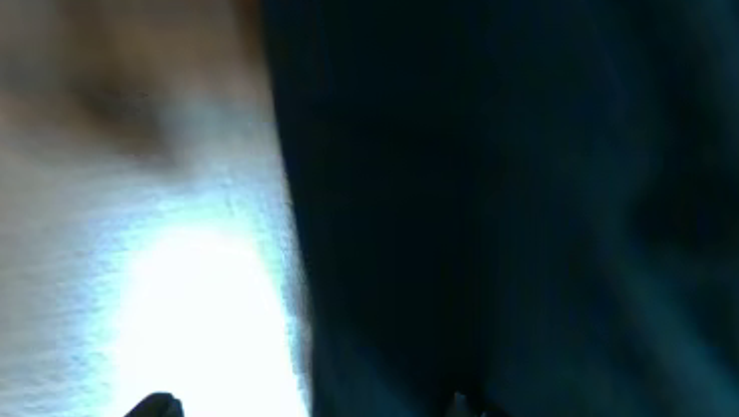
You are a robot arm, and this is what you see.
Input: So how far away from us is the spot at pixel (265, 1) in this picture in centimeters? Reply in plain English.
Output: About 11.2 cm from the camera.
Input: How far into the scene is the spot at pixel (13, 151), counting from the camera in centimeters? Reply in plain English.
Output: About 11.5 cm from the camera.
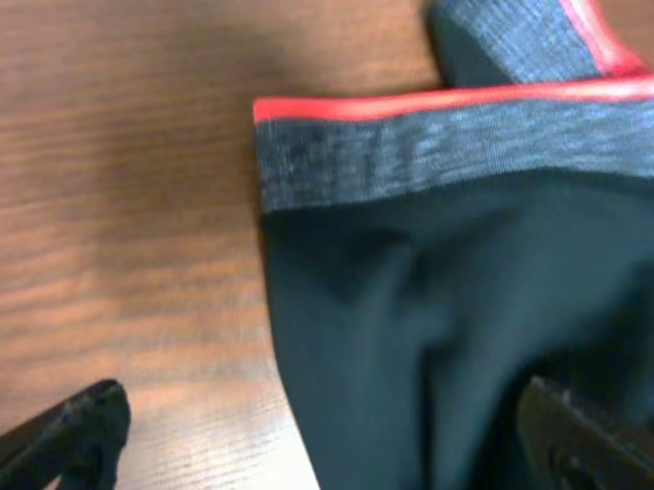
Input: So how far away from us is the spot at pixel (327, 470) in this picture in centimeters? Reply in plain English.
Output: About 18.4 cm from the camera.
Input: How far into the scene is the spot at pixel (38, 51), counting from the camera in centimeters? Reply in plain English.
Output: About 18.3 cm from the camera.
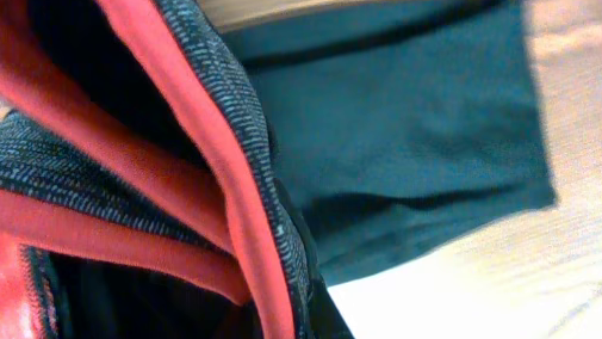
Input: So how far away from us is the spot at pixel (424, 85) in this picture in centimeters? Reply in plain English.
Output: About 28.1 cm from the camera.
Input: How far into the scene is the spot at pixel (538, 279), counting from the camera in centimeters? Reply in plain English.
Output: About 31.4 cm from the camera.
